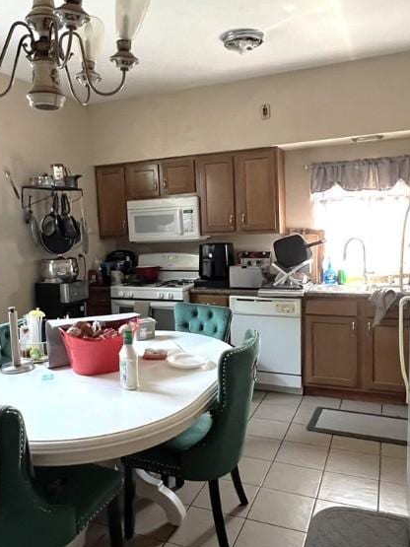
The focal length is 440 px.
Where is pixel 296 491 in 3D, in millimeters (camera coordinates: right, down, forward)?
(494, 1190, 2481)

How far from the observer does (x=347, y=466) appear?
272 centimetres

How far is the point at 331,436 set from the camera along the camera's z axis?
3.09 m

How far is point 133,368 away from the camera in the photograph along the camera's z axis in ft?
6.04

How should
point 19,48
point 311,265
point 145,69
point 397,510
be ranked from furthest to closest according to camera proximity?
point 311,265 > point 145,69 > point 397,510 > point 19,48

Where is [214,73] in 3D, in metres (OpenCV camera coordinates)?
(0.07, -1.66, 3.66)

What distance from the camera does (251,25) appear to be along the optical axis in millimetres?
2765

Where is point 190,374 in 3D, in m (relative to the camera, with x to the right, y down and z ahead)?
(-0.07, 0.46, 2.04)

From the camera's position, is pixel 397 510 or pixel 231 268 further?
pixel 231 268

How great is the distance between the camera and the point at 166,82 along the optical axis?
3815 mm

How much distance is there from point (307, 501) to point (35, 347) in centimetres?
164

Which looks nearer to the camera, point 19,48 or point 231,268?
point 19,48

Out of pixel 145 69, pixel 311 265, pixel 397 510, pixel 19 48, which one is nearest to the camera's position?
pixel 19 48

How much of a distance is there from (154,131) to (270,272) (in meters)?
1.73

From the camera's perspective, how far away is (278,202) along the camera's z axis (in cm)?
392

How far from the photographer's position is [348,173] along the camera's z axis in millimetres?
3944

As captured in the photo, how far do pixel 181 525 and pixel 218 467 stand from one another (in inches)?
20.1

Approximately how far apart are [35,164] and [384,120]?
112 inches

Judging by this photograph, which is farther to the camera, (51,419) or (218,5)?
(218,5)

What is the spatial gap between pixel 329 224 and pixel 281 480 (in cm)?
233

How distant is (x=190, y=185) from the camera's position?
13.6 feet

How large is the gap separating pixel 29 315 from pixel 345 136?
2784 millimetres

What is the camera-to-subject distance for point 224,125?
3.96 metres
